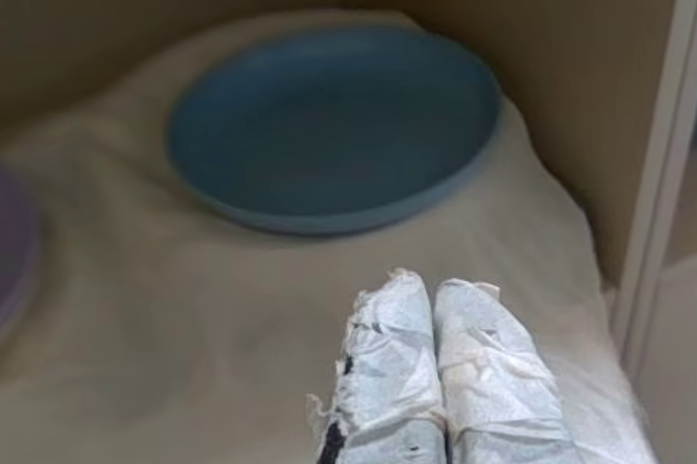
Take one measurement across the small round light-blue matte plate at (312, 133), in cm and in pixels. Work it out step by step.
Physical size: about 19.3 cm
Edge pixels: (166, 152), (503, 109)
Size in the image = sqrt((503 - 166)^2 + (152 - 109)^2) = 340 px
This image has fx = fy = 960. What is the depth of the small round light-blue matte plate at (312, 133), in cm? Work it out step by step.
Depth = focal length * physical size / size in the image = 960 * 19.3 / 340 = 54.5 cm
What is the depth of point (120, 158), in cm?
54.4
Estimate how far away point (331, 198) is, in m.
0.51
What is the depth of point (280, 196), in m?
0.51
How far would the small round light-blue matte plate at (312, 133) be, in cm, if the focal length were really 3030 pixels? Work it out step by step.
Depth = focal length * physical size / size in the image = 3030 * 19.3 / 340 = 172.0 cm
